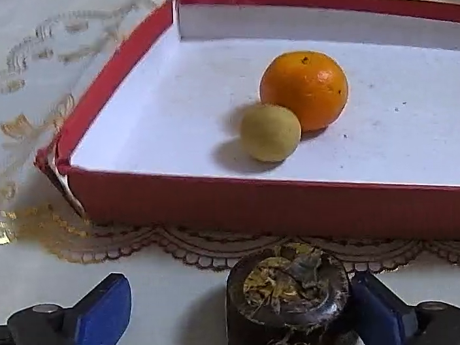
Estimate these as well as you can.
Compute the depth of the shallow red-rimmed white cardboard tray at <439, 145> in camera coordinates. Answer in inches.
9.1 in.
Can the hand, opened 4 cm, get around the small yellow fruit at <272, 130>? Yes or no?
Yes.
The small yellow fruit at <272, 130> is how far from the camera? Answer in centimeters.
21.1 cm.
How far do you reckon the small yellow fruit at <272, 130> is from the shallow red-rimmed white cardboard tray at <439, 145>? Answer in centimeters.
8.8 cm.
